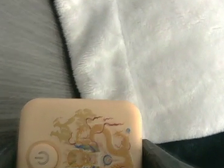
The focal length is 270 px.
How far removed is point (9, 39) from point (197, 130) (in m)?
0.151

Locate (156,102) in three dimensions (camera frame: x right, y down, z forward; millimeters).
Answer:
(34, 14, 217)

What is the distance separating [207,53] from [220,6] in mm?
37

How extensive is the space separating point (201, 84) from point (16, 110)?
139 mm

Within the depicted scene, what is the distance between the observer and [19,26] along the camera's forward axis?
15.8 centimetres

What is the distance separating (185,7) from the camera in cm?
21.4

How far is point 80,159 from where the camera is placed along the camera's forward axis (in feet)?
0.360

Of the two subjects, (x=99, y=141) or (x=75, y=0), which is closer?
(x=99, y=141)

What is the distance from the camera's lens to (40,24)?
0.181m

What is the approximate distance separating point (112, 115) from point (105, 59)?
0.348ft

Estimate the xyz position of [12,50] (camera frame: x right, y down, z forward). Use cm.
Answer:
(-5.5, -1.8, 14.8)

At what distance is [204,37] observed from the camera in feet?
0.706

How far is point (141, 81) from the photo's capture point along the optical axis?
0.218 m

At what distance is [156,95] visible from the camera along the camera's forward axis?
0.712 feet

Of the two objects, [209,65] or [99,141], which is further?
[209,65]

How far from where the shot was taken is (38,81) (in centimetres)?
17.0
